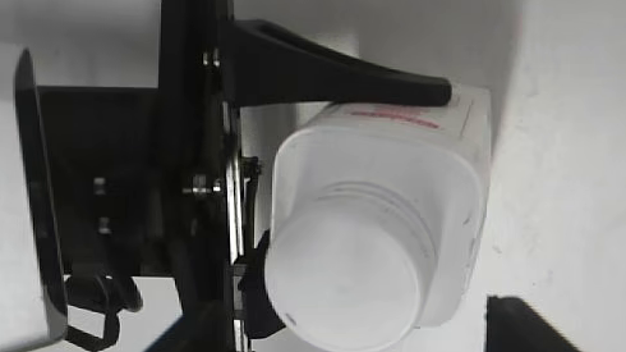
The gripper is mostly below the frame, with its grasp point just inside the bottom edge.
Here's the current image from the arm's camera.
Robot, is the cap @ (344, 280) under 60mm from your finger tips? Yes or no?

yes

